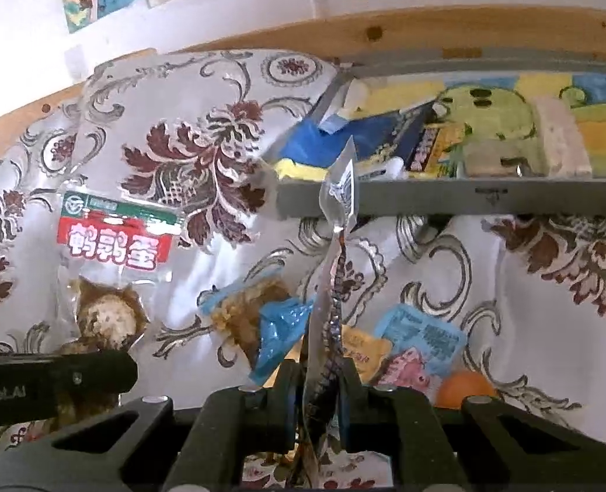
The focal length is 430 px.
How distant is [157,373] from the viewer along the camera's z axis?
0.930ft

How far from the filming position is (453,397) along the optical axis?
219mm

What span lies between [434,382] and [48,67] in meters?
1.020

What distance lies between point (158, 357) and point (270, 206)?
0.171 m

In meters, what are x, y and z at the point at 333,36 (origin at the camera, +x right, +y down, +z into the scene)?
(0.037, -0.269, 0.514)

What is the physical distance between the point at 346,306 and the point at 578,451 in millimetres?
233

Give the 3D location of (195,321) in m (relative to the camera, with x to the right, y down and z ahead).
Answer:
(-0.082, 0.057, 0.323)

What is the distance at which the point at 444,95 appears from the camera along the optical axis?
457mm

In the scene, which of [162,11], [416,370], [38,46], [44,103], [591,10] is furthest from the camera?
[38,46]

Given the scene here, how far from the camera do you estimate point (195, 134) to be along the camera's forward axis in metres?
0.423

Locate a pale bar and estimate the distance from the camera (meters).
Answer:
[560, 136], 0.297 meters

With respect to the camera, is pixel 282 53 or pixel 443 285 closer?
pixel 443 285

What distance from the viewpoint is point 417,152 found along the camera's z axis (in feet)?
1.192

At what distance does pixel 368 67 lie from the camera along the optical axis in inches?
19.75

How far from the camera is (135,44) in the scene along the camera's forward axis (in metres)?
0.709

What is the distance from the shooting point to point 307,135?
0.404 metres

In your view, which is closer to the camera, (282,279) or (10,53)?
(282,279)

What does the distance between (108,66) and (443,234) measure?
0.471m
